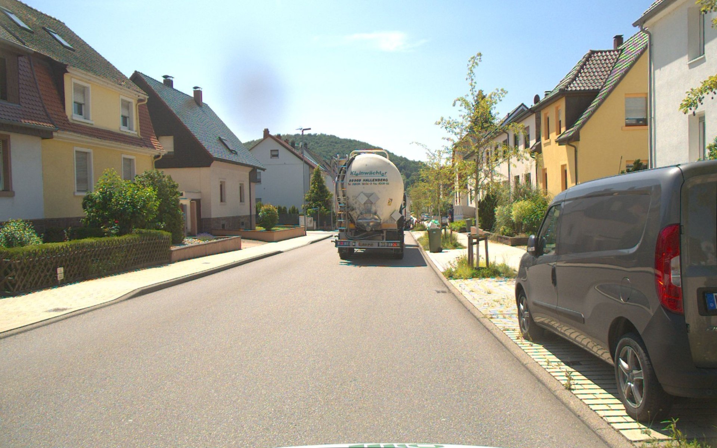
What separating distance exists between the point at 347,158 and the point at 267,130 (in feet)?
170

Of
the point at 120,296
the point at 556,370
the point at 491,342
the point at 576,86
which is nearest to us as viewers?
the point at 556,370

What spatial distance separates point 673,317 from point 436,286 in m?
10.3

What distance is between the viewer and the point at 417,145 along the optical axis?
3096 centimetres

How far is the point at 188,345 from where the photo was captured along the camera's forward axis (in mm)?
7581

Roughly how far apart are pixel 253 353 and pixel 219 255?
17879mm

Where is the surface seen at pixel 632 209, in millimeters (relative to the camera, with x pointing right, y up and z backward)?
(2033, 82, -4582)

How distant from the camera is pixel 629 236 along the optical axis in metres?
4.53

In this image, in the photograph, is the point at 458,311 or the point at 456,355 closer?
the point at 456,355

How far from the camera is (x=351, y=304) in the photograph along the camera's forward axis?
11022mm

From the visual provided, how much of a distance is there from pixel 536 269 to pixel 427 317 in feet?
9.68

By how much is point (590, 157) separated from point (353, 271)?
1400 centimetres

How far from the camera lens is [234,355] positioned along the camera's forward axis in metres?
6.90

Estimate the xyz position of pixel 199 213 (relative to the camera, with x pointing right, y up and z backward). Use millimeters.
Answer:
(-9872, 384, -36144)

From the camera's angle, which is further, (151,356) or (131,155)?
(131,155)

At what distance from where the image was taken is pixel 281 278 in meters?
16.1

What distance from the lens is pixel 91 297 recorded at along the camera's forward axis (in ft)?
38.4

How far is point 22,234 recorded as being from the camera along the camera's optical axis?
48.4 ft

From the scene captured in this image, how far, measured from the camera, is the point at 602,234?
5208 mm

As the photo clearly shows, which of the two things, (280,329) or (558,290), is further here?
(280,329)

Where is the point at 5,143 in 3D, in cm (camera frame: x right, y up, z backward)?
(-1095, 223, -1841)

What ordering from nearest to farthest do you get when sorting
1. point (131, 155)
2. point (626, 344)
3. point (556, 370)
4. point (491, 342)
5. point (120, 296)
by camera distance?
point (626, 344) → point (556, 370) → point (491, 342) → point (120, 296) → point (131, 155)

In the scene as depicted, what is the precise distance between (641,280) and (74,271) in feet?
43.1
